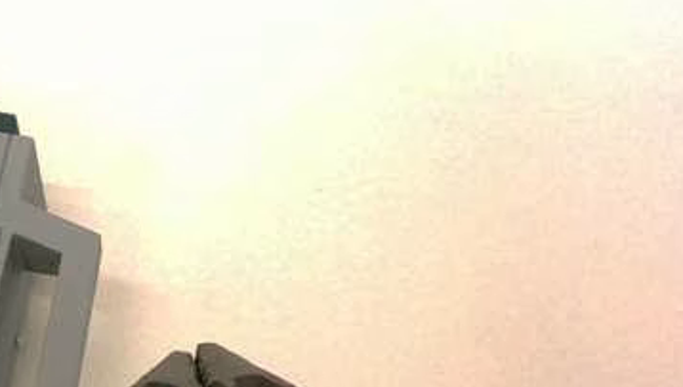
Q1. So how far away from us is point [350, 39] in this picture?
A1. 20.1 inches or so.

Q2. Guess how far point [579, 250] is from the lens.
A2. Looks like 18.9 inches.

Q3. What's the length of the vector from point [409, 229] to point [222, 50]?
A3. Approximately 6.0 inches.

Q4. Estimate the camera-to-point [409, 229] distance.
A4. Maybe 18.2 inches.

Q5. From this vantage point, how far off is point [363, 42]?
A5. Point [363, 42] sits about 20.2 inches away.

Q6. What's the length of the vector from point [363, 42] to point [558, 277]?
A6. Estimated: 6.9 inches.

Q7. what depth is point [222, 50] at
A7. 19.2 inches or so.

